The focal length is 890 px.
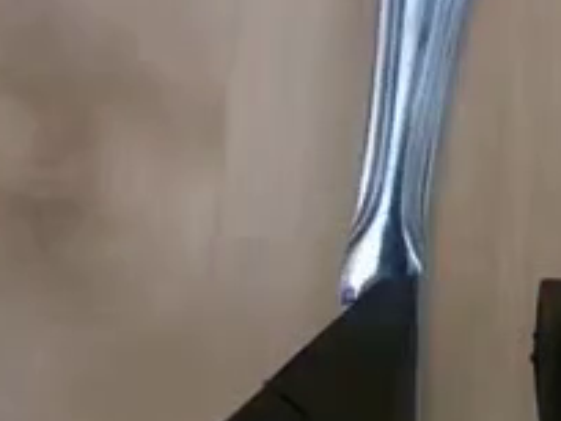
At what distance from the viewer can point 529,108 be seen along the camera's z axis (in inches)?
5.27

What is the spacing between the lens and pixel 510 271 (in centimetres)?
13.4

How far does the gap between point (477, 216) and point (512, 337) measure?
0.019 meters

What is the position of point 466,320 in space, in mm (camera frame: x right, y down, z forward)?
(29, 17, 135)

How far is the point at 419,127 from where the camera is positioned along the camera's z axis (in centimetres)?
13.5

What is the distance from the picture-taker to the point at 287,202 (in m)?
0.141

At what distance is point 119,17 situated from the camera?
0.479 ft

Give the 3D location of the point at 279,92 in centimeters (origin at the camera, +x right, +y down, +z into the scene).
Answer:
(0.0, -1.9, 14.1)

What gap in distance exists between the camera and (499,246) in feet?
0.442

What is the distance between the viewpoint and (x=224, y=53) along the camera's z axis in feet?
0.469

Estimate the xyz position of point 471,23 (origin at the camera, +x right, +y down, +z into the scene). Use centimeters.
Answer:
(3.0, -2.9, 13.6)

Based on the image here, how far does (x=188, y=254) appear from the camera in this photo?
143 millimetres

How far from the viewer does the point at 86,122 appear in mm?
147

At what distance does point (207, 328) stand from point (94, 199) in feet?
0.090

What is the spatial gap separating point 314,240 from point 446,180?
0.023 m
